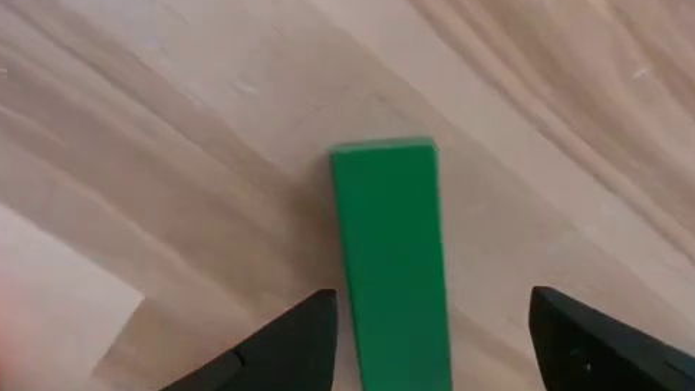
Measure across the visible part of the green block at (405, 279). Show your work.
Physical size ≈ 2.3 cm
Edges: (350, 283), (443, 277)
Size in pixels = √((443 - 350)² + (283 - 277)²) = 93 px
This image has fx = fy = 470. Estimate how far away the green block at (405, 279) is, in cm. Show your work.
Depth = focal length · physical size / size in pixels = 470 · 2.3 / 93 = 11.6 cm
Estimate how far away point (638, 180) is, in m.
0.126
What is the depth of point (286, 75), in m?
0.115
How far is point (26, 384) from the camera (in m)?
0.139
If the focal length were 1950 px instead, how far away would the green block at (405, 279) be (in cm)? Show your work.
Depth = focal length · physical size / size in pixels = 1950 · 2.3 / 93 = 48.2 cm
